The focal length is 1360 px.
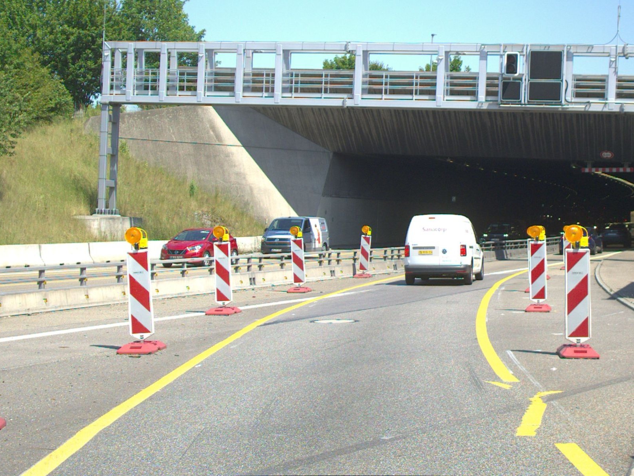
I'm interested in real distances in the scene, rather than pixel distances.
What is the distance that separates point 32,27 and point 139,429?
66512mm

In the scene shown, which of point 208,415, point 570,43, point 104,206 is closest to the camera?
point 208,415

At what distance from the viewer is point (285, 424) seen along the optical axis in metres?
10.3

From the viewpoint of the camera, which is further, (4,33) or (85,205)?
(4,33)

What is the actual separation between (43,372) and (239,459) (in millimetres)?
5866

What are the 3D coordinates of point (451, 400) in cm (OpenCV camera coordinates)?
(118, 142, 1191)

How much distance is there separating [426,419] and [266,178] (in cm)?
6868

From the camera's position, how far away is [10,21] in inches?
2693

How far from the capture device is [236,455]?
9076mm

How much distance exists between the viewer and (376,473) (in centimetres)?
832

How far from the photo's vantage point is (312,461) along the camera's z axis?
28.6 feet

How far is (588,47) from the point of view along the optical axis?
56210 millimetres

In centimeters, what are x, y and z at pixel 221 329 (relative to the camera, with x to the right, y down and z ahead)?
(-141, 134, 2009)

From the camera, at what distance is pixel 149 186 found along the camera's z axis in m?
70.4

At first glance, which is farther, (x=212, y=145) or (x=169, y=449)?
(x=212, y=145)

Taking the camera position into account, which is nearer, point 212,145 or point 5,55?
point 5,55

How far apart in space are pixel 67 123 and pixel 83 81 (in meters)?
5.74

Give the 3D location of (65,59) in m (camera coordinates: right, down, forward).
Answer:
(-14.78, -10.40, 79.94)

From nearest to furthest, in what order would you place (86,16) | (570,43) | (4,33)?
(570,43) < (4,33) < (86,16)

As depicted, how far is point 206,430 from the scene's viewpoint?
33.2ft

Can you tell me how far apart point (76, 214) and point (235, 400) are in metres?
48.1

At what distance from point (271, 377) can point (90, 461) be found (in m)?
5.19

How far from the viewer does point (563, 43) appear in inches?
2235
